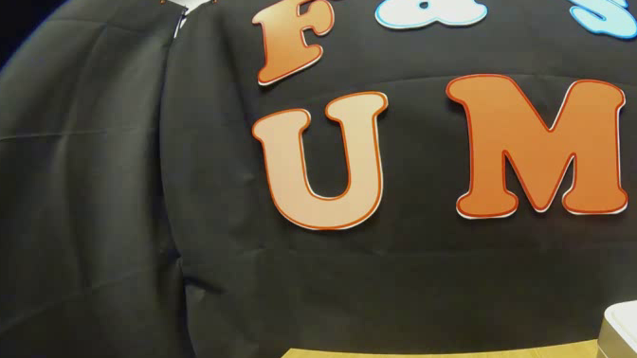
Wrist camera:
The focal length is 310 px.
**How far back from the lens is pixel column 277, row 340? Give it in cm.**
66 cm.

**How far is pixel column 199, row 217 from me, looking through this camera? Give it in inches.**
26 in.

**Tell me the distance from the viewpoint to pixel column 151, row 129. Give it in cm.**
69 cm.

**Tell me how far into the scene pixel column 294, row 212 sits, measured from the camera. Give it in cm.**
61 cm.

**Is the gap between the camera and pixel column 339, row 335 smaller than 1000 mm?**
Yes.

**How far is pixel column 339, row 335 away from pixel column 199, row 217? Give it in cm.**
45 cm.

